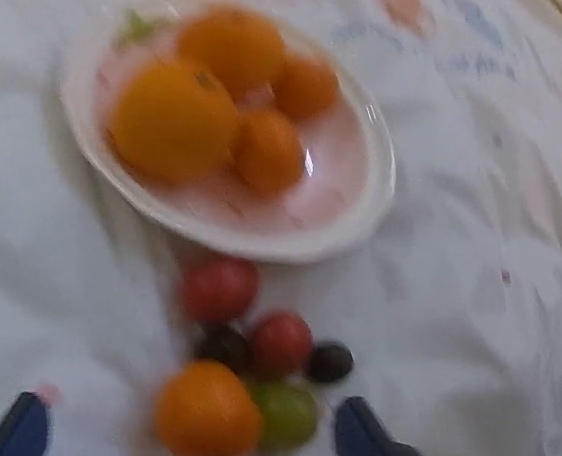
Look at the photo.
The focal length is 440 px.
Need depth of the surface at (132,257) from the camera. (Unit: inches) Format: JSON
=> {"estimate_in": 7.2}
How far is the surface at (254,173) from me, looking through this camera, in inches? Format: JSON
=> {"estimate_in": 8.5}
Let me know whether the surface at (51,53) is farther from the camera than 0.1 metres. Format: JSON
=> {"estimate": true}
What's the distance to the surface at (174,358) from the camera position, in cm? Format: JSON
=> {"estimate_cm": 17.4}
